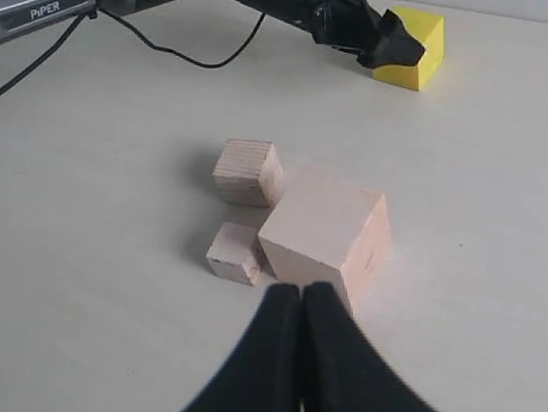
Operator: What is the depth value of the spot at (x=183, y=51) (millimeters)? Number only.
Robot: 782
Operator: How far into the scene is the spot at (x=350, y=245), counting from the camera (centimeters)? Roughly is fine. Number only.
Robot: 46
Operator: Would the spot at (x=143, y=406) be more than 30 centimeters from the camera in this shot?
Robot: yes
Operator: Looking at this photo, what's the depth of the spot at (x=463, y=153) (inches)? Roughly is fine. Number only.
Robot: 23
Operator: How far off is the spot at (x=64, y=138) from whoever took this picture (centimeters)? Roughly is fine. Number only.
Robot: 73
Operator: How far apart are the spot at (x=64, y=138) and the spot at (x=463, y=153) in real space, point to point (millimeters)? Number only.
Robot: 475
